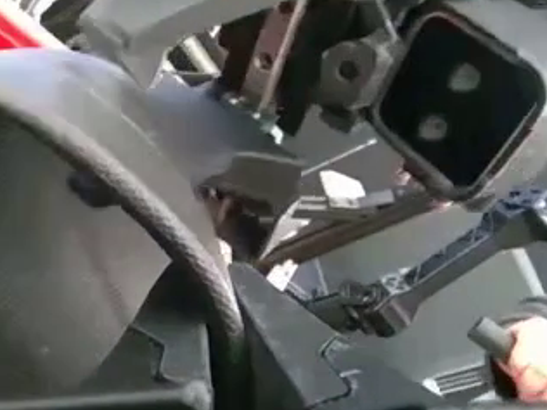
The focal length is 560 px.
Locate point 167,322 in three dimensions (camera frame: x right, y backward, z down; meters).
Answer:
(-0.015, -0.078, 0.016)

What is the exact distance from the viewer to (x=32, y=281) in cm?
13.1

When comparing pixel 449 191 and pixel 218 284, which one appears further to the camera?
pixel 449 191

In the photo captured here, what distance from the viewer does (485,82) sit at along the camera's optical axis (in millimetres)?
167

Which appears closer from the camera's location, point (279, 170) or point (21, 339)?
point (21, 339)

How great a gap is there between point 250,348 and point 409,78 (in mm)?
121

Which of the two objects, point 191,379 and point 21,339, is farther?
point 21,339

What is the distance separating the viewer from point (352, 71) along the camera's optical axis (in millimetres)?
179

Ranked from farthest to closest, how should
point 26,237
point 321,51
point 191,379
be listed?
point 321,51 → point 26,237 → point 191,379

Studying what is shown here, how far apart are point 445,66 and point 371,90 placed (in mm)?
22

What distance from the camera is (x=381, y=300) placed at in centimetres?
88.1

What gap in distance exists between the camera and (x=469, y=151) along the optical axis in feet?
0.571

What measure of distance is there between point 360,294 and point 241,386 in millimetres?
846

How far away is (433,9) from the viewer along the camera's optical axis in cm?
17.2

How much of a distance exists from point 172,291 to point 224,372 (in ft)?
0.049

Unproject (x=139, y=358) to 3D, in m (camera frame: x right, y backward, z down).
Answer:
(-0.016, -0.066, 0.019)

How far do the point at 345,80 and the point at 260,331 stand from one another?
4.61 inches

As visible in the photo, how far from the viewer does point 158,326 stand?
0.076 metres

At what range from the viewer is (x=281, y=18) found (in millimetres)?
163

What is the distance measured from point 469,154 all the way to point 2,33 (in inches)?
8.64

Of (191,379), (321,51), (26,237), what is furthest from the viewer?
(321,51)

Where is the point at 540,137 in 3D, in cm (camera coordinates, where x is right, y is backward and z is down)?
(7.2, -16.9, -1.9)

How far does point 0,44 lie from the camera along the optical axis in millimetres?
260
